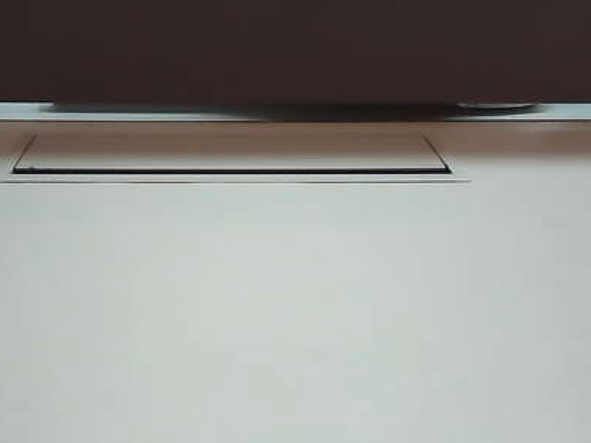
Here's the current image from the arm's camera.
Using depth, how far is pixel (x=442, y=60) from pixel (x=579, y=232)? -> 25.8 centimeters
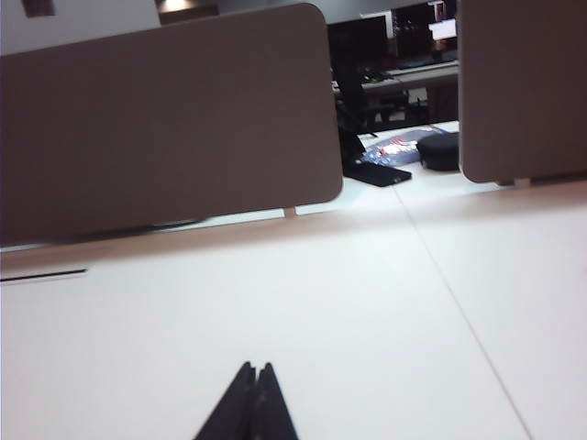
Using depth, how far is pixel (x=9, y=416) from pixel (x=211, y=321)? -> 20.2 centimeters
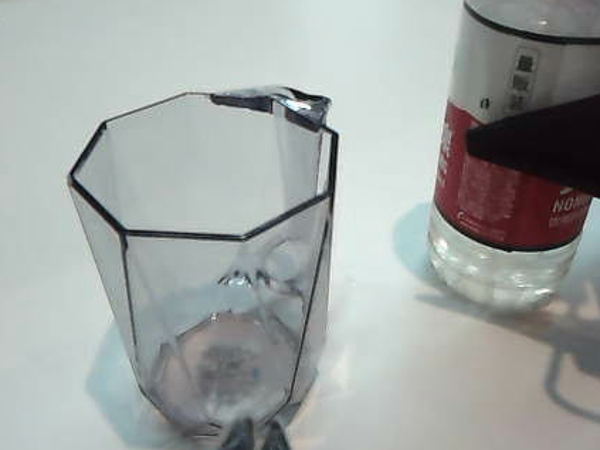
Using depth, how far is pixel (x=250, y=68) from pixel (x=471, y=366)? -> 29.5 centimeters
